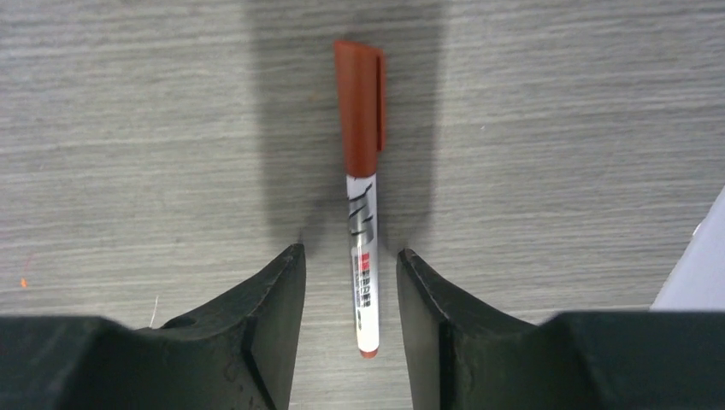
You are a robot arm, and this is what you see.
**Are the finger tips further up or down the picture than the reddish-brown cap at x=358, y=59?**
Down.

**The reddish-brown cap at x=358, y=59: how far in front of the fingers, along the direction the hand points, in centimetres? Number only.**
1.6

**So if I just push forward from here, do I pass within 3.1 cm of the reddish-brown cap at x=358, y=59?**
No.

